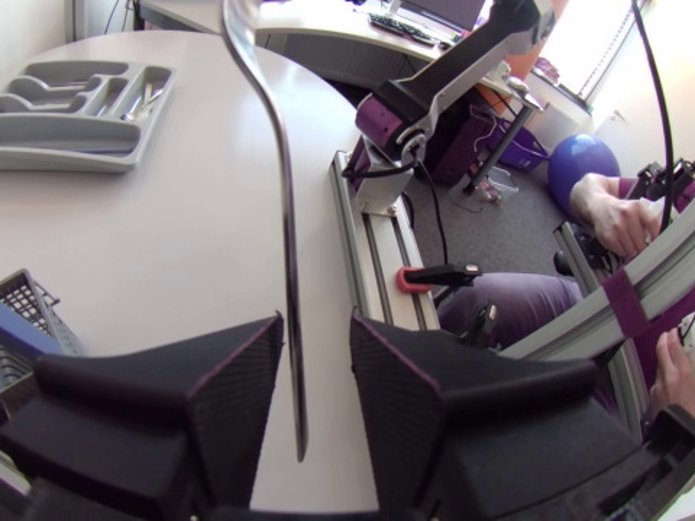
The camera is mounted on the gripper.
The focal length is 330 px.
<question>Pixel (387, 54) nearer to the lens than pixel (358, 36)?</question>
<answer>no</answer>
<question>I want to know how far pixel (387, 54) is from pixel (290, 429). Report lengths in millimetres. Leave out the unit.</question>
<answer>2360</answer>
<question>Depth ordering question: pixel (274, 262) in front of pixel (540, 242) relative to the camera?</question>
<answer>yes</answer>
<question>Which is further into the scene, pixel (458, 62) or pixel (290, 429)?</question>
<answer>pixel (458, 62)</answer>
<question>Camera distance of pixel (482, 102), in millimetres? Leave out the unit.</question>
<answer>1583</answer>
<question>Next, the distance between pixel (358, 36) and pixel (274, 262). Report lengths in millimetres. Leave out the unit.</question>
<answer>1073</answer>
